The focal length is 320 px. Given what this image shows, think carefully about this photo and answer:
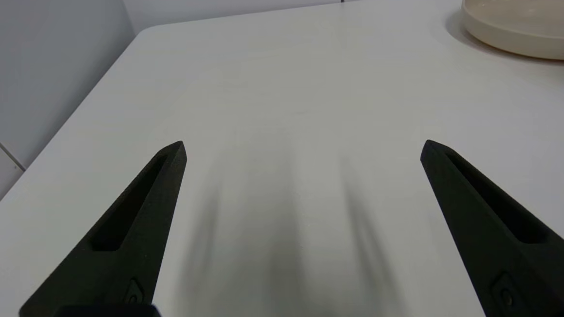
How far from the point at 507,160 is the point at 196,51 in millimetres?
424

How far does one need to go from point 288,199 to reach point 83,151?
0.23 metres

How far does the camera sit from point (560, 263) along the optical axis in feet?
0.23

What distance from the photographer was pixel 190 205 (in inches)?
9.75

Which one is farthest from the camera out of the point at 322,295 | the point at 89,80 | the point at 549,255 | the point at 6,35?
the point at 89,80

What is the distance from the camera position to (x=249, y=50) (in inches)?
18.09

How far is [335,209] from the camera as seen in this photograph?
0.23 meters

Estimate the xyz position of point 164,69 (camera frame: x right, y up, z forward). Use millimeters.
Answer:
(-165, 125, 444)

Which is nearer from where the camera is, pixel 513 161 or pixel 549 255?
pixel 549 255

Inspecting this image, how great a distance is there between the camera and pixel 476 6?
0.44 meters

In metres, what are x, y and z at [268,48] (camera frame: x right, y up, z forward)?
(-0.020, 0.159, 0.458)

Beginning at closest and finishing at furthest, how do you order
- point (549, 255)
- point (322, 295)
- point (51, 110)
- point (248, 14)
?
point (549, 255)
point (322, 295)
point (51, 110)
point (248, 14)

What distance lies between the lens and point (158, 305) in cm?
18.9

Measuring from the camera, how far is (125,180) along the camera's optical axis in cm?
27.8

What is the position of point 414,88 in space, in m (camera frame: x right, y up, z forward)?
(0.142, 0.075, 0.335)

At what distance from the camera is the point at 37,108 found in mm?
344

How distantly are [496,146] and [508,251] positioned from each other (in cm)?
22.0

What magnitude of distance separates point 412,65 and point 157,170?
350mm

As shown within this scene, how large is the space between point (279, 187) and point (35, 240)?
0.629 feet

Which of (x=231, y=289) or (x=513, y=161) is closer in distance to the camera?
(x=231, y=289)

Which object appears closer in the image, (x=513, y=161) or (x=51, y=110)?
(x=513, y=161)

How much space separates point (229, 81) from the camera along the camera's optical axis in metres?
0.40

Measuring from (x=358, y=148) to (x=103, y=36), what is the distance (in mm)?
461
